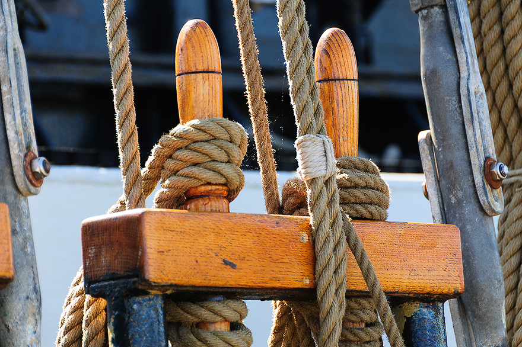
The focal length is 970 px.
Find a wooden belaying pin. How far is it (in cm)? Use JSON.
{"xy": [201, 107], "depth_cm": 98.2}
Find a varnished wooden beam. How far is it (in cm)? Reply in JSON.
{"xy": [263, 253], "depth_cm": 94.3}
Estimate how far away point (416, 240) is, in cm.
103.8
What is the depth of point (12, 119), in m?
0.989
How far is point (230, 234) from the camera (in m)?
0.928
